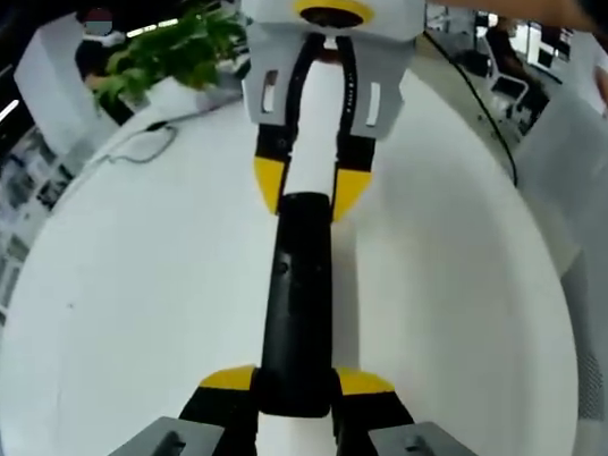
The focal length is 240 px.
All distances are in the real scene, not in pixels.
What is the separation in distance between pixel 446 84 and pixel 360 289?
2942 millimetres

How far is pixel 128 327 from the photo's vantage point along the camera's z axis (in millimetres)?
179

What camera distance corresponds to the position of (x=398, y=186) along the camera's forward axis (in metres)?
0.232

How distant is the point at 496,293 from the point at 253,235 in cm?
22.3

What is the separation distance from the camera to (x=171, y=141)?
1.425ft

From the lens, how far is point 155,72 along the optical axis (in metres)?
0.347

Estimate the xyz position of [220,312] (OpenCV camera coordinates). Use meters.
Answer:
(-0.068, 0.068, 0.178)

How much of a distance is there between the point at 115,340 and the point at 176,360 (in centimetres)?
9.3

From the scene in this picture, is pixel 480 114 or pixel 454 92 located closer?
pixel 480 114

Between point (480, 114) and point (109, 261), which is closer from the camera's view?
point (109, 261)

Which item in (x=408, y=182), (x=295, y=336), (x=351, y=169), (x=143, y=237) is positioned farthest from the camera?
(x=143, y=237)

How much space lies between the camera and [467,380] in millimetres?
111

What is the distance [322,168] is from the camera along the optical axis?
26.8cm

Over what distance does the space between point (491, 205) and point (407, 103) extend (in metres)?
0.254

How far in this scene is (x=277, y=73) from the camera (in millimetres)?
111

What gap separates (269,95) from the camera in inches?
4.76

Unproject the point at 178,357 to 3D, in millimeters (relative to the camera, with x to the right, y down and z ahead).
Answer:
(-103, 104, 156)

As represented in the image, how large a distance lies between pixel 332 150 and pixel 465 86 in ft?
9.781

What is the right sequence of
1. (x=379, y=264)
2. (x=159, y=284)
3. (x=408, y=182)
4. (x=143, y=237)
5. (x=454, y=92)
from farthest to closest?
(x=454, y=92), (x=143, y=237), (x=408, y=182), (x=159, y=284), (x=379, y=264)

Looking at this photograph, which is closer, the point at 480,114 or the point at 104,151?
the point at 104,151

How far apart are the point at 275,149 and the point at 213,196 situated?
16.4 centimetres

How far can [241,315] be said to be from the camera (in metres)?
0.174

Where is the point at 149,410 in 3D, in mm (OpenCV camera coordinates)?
(-131, 149, 126)
